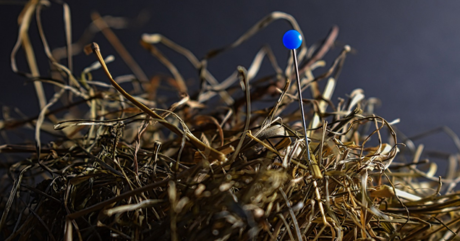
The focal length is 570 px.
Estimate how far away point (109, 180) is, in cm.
12.9
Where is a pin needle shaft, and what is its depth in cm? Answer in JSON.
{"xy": [301, 103], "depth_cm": 12.5}
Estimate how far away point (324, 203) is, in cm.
11.7
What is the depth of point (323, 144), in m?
0.130
